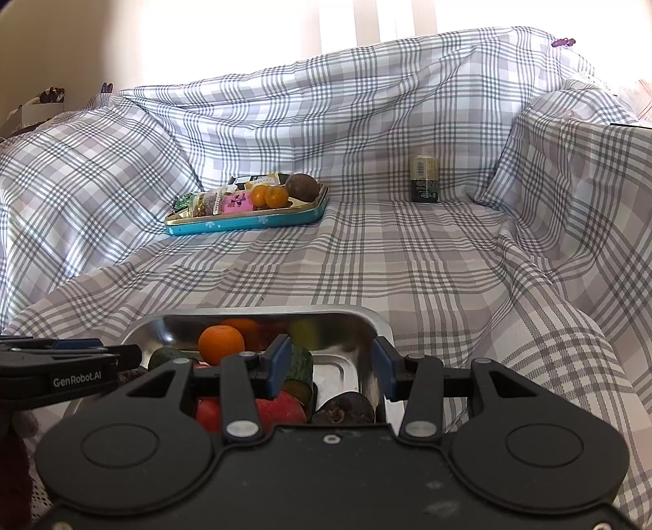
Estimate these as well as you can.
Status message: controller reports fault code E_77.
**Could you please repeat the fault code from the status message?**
Fault code E_77

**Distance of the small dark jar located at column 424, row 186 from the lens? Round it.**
55cm

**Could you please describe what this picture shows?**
Seen from behind a black gripper, a shiny metal tray of fruit and vegetables sits on a grey and white checked cloth, with a blue-edged tray of wrapped items and round fruit and a small dark container further back.

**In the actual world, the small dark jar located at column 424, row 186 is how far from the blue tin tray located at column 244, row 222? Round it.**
34cm

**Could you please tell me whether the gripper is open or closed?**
The gripper is open, with a gap between its two jaws.

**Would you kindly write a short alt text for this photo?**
A black gripper reaches over a metal tray of produce, with a second tray and a small container behind it on checked cloth.

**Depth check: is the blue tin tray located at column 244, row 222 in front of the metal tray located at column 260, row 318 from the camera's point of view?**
no

